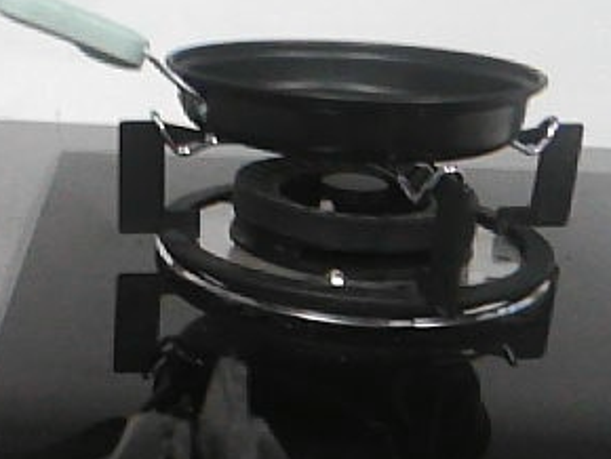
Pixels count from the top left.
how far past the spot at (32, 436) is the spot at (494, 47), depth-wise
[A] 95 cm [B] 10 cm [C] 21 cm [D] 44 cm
[D] 44 cm
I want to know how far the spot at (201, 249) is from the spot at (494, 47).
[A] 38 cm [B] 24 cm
[A] 38 cm
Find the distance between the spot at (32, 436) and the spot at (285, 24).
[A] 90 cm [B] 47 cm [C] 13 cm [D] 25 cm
[B] 47 cm
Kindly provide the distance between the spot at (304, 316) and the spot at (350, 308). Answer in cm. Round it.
2 cm
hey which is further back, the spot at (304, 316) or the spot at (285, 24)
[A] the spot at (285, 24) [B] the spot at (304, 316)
[A] the spot at (285, 24)
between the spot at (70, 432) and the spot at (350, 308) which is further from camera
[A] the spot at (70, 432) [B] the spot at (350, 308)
[B] the spot at (350, 308)
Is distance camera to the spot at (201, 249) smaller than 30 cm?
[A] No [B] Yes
[A] No
